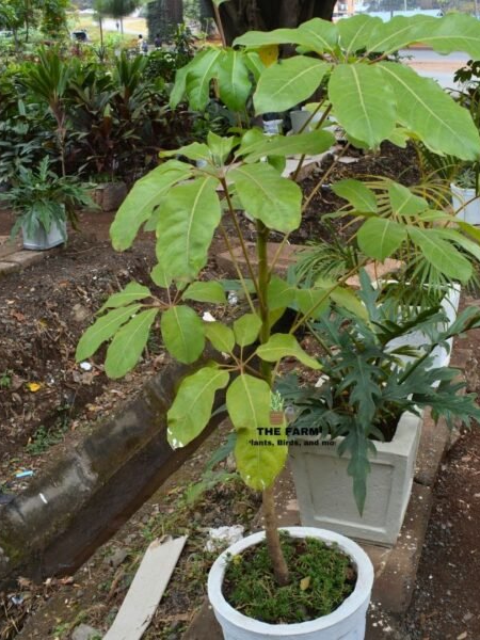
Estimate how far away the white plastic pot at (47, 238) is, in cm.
435.2
